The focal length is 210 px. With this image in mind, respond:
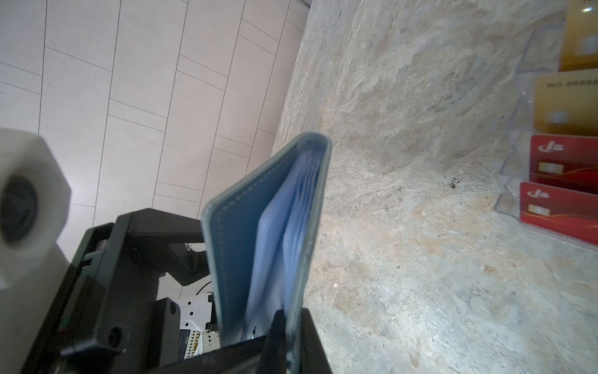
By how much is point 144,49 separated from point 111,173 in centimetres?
31.5

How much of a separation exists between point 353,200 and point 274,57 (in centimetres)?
54.7

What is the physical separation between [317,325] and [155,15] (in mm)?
761

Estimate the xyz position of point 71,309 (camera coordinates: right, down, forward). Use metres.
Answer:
(-0.093, 0.043, 0.090)

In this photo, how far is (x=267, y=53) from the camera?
64.8 cm

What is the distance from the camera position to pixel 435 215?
9.45 inches

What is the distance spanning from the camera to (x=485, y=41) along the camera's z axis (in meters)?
0.227

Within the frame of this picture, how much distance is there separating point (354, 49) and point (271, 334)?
48.0cm

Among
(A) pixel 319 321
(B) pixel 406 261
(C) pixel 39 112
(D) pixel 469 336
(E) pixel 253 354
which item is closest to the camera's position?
(E) pixel 253 354

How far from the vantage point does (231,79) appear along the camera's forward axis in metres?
0.630

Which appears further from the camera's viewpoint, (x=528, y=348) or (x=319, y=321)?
(x=319, y=321)

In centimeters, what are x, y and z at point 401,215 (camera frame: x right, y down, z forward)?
(14.8, 1.8, 27.5)

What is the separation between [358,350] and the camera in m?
0.295

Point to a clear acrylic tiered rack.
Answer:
(514,155)

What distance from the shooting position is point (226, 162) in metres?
0.690

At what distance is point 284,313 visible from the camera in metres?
0.089

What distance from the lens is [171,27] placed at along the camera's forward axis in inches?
21.33

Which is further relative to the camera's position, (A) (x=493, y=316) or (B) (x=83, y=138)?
(B) (x=83, y=138)
